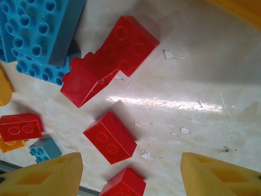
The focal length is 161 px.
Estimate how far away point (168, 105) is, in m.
0.15
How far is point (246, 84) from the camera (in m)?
0.12
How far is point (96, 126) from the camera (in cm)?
15.8
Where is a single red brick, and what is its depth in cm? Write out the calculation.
Location: (110, 138)
Opposite edges: (97, 122), (127, 158)
Apparent size = √((127 - 97)² + (158 - 122)²) = 47 px
True size ≈ 4.9 cm
Depth = focal length × true size / apparent size = 161 × 4.9 / 47 = 16.8 cm
